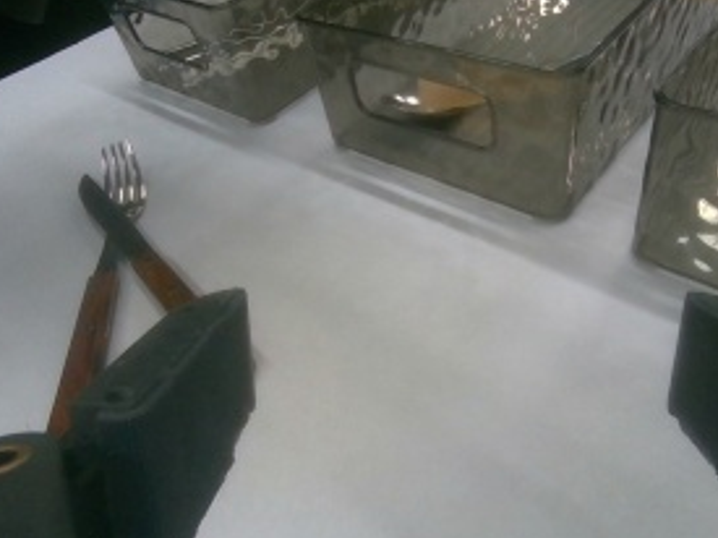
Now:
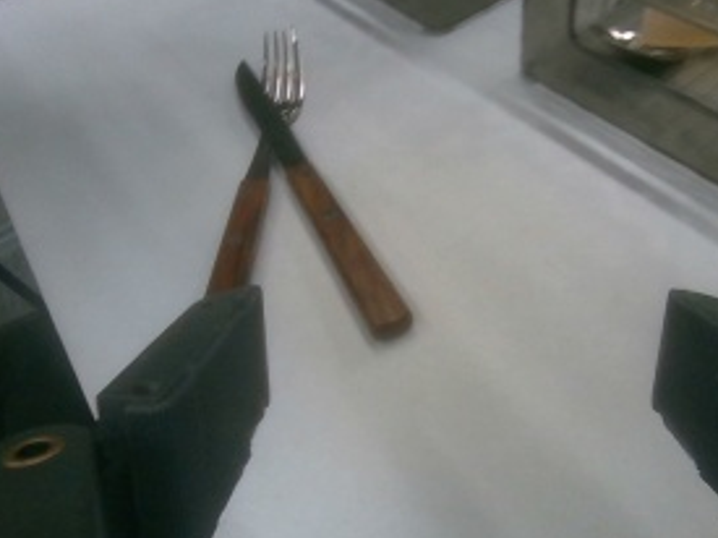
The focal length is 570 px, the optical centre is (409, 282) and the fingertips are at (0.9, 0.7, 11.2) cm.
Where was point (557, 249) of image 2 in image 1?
[376, 279]
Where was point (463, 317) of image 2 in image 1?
[301, 351]
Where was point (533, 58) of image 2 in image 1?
[342, 131]
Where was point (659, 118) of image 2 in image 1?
[445, 160]
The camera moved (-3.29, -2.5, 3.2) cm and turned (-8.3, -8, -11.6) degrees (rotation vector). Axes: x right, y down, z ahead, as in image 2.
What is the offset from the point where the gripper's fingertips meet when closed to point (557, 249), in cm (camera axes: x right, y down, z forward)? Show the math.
Same point in image 1: (376, 279)
Lens distortion: small
With the camera's turn undone = (376, 279) rotated by (8.3, 8, 11.6) degrees = (465, 198)
Disparity in x = 465 − 557 = -92 px
Pixels from centre = 465 − 409 = 56 px
Depth = (focal length × move right − pixels from centre × move ahead) ÷ disparity = (570 × (-3.29) − 56 × 3.2) ÷ (-92) = (-1875.3 − 179.2) ÷ (-92) = -2054.5 ÷ (-92) = 22.3 cm
Right of the camera = (x − centre x) × depth ÷ focal length = (557 − 409) × 22.3 ÷ 570 = 5.8 cm
Down from the camera = (y − centre y) × depth ÷ focal length = (249 − 282) × 22.3 ÷ 570 = -1.3 cm
Offset = (right, down, depth) − fingertips = (5.8, -1.3, 22.3) − (0.9, 0.7, 11.2) = (4.9, -2.0, 11.1) cm
Between the fingers? no
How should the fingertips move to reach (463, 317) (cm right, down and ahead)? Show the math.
Same point in image 1: (301, 351)
Lens distortion: small
With the camera's turn undone = (301, 351) rotated by (8.3, 8, 11.6) degrees = (379, 253)
Disparity in x = 379 − 463 = -84 px
Pixels from centre = 379 − 409 = -30 px
Depth = (focal length × move right − pixels from centre × move ahead) ÷ disparity = (570 × (-3.29) − (-30) × 3.2) ÷ (-84) = (-1875.3 − (-96)) ÷ (-84) = -1779.3 ÷ (-84) = 21.2 cm
Right of the camera = (x − centre x) × depth ÷ focal length = (463 − 409) × 21.2 ÷ 570 = 2.0 cm
Down from the camera = (y − centre y) × depth ÷ focal length = (317 − 282) × 21.2 ÷ 570 = 1.3 cm
Offset = (right, down, depth) − fingertips = (2.0, 1.3, 21.2) − (0.9, 0.7, 11.2) = (1.1, 0.6, 10.0) cm
Between the fingers? no
